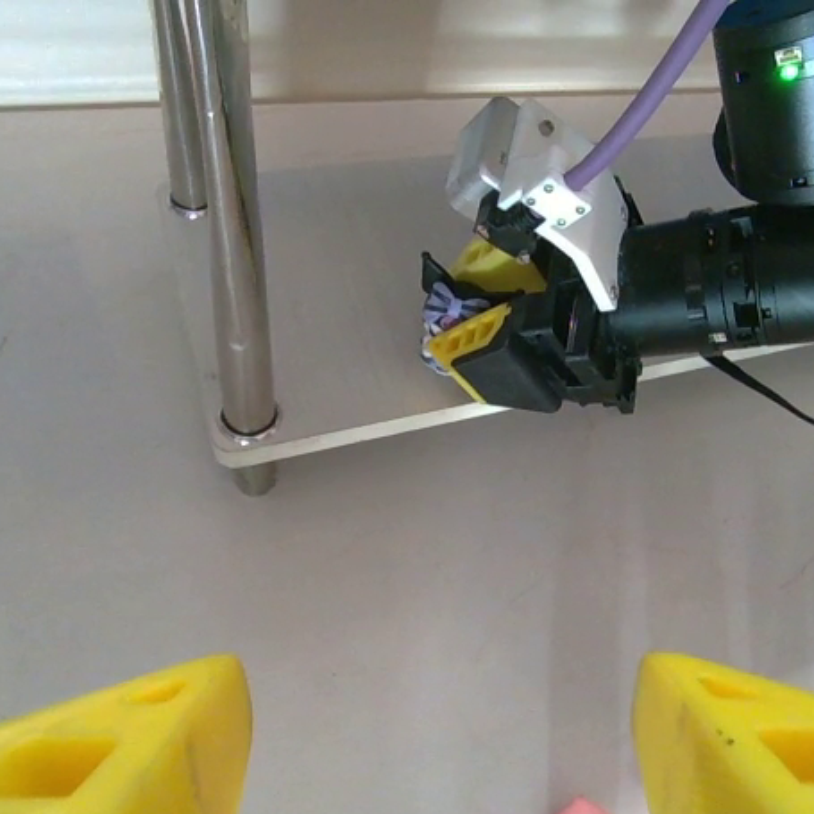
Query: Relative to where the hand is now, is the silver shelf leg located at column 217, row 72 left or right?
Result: The silver shelf leg located at column 217, row 72? left.
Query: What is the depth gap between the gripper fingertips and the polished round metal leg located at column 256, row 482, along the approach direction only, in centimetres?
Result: It's 26.5 cm.
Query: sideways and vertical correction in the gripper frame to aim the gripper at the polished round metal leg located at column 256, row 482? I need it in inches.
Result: In the gripper frame, pointing the fingers straight at the polished round metal leg located at column 256, row 482 calls for a shift of 3.9 in to the left and 4.8 in down.
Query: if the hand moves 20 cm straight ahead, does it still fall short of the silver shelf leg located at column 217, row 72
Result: no
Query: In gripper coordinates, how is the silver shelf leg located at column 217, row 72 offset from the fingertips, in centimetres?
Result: Using the gripper's own axes, the move from the fingertips to the silver shelf leg located at column 217, row 72 is 6.1 cm to the left, 7.7 cm up and 14.5 cm forward.
